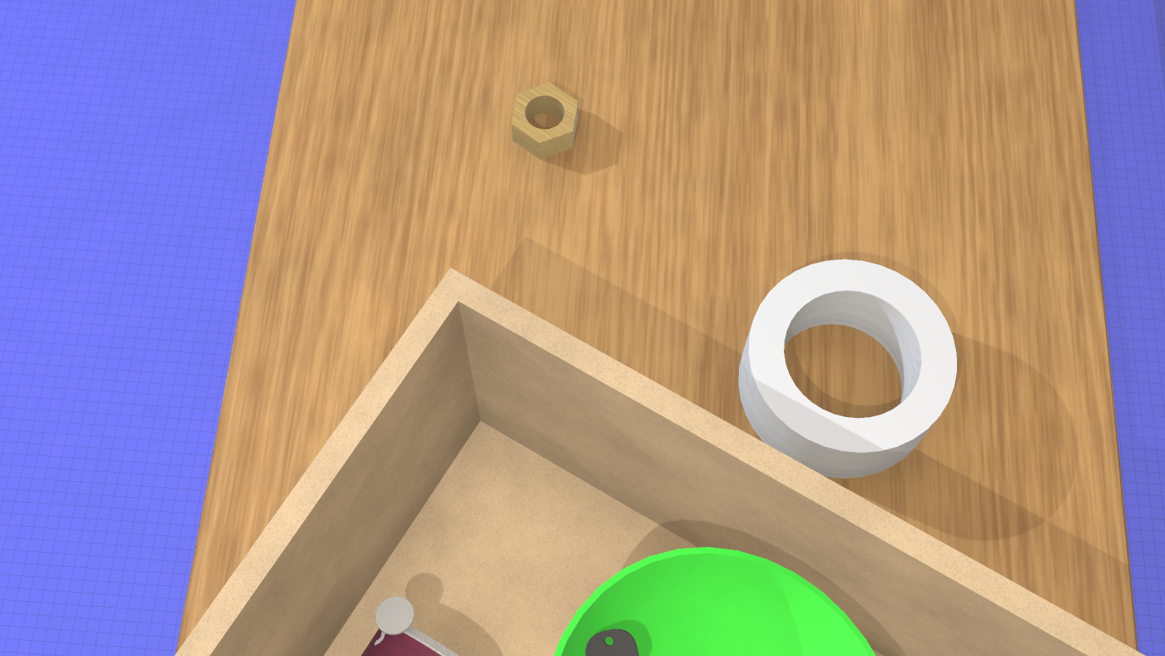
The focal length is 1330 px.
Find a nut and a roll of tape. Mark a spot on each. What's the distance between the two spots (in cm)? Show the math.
Nut: pixel (539, 105), depth: about 83.7 cm
Roll of tape: pixel (869, 312), depth: about 76.6 cm
Offset in the image plane: about 23.3 cm
Depth offset = 83.7 - 76.6 = 7.1 cm
Total distance = sqrt(offset in the image plane^2 + depth offset^2) = sqrt(23.3^2 + 7.1^2) = 24.4 cm
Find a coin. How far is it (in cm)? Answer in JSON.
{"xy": [394, 615], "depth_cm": 65.6}
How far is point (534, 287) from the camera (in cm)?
79.9
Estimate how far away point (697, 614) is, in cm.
63.2
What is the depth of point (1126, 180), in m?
1.784
